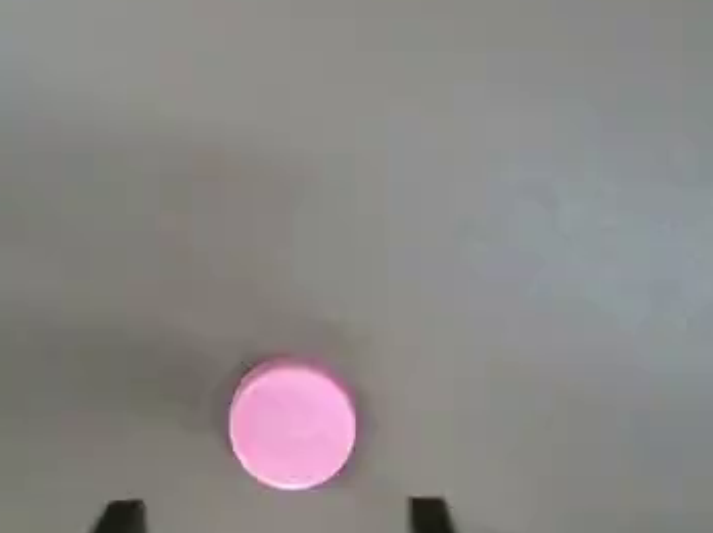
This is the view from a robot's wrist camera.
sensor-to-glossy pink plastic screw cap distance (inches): 10
